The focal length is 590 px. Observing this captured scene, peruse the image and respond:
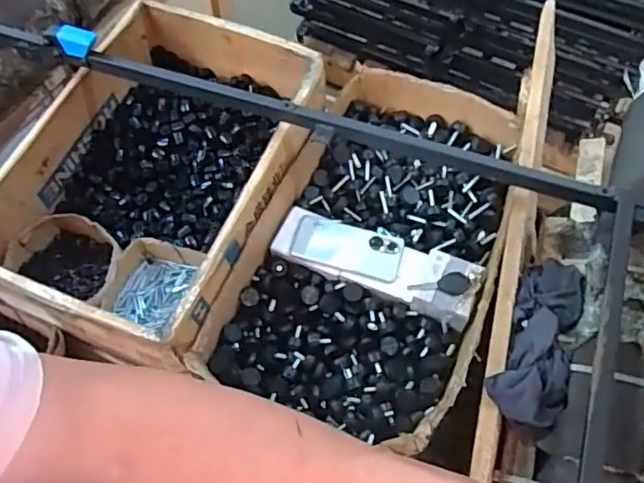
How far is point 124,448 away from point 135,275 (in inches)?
21.90

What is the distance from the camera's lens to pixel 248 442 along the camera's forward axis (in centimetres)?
38.3

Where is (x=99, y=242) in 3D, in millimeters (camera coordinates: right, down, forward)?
(-347, 2, 913)

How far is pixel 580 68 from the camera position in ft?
5.172

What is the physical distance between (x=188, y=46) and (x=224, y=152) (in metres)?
0.203

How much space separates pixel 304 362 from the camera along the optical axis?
817 mm

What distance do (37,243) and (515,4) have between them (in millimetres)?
1245

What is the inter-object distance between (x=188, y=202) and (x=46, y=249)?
0.230 meters

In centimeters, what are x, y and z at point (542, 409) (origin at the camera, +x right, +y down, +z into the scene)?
(25.4, 19.3, 67.4)

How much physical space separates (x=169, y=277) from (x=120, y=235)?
4.27 inches

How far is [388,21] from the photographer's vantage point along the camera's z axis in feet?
5.856

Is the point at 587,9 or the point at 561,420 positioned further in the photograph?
the point at 587,9

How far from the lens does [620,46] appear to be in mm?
1446

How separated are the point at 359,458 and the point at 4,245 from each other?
28.39 inches

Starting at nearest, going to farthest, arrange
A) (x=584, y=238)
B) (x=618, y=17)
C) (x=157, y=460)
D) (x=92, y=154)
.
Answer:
1. (x=157, y=460)
2. (x=584, y=238)
3. (x=92, y=154)
4. (x=618, y=17)

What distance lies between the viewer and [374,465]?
0.387 m

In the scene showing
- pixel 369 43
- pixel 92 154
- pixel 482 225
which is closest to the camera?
pixel 482 225

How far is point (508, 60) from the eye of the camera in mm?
1656

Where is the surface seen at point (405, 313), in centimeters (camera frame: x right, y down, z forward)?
(11.9, 10.2, 83.5)

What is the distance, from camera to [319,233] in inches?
35.35

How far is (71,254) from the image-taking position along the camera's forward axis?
0.916m

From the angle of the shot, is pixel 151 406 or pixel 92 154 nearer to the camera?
pixel 151 406

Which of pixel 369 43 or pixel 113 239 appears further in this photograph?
pixel 369 43
